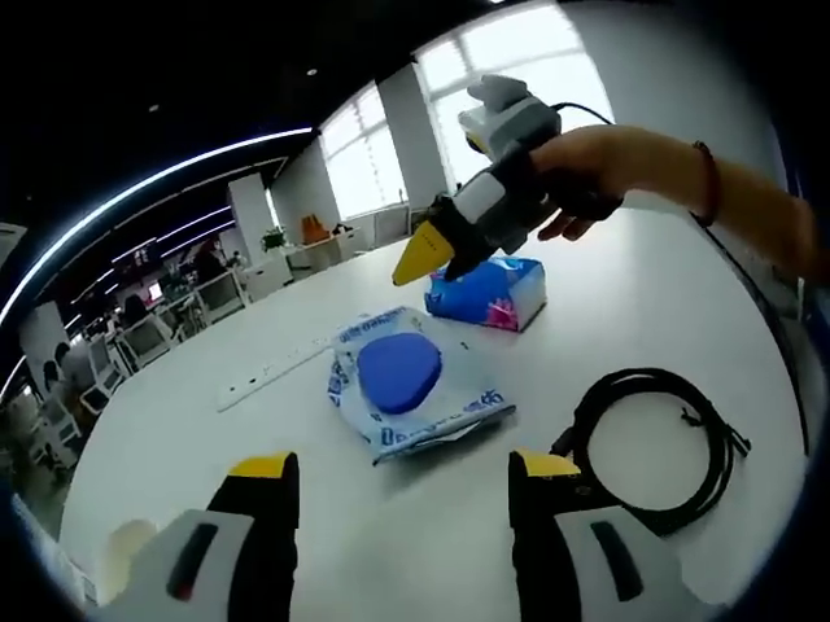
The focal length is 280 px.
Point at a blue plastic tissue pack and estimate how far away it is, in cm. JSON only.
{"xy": [410, 385], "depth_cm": 22.3}
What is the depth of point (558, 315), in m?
0.291
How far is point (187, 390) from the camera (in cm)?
35.1
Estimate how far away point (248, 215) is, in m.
3.777
